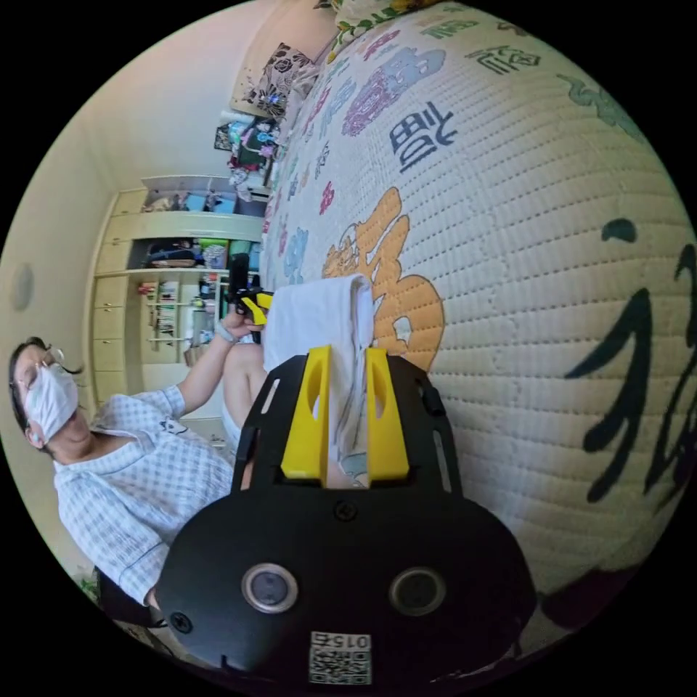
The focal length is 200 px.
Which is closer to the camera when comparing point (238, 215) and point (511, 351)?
point (511, 351)

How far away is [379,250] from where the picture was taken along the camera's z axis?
0.500ft

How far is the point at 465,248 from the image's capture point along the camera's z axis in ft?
0.296

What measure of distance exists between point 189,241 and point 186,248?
0.113 m

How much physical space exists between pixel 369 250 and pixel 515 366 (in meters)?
0.143

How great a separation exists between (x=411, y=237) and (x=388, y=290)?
0.138 feet

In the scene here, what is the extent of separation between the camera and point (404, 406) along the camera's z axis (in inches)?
3.17

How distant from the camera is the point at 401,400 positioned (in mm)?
83

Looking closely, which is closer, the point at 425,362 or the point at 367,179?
the point at 425,362

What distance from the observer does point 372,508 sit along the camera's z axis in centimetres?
4.5

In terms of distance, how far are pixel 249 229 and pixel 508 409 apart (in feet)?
10.446

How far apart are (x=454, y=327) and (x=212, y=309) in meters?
3.016

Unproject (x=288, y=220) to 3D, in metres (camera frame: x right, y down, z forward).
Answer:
(-0.145, -0.326, 0.434)

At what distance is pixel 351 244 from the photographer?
0.620ft

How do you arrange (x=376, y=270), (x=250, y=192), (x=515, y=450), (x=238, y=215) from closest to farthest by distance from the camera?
(x=515, y=450), (x=376, y=270), (x=250, y=192), (x=238, y=215)

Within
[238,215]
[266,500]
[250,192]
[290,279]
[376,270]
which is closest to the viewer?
[266,500]

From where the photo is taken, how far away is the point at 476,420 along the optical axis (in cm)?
8.8

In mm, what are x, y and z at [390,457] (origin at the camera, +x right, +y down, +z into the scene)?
(15, 35, 63)

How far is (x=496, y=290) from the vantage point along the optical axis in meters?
0.078

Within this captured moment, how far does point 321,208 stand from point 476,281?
26.6 cm

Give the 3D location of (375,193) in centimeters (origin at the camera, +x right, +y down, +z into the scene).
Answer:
(2.6, -14.3, 15.1)

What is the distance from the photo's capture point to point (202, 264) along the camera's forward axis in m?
2.212

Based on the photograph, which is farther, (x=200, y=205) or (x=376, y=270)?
(x=200, y=205)
